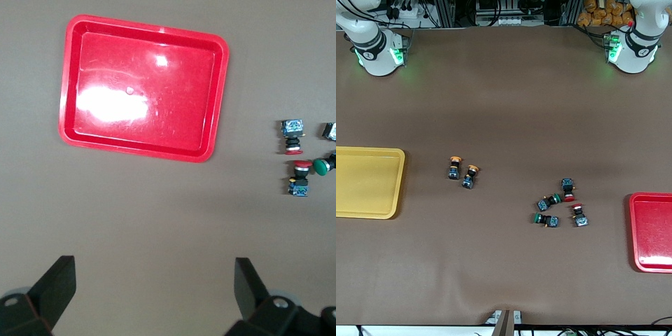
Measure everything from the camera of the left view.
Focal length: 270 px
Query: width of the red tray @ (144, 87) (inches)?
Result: Roughly 13 inches.
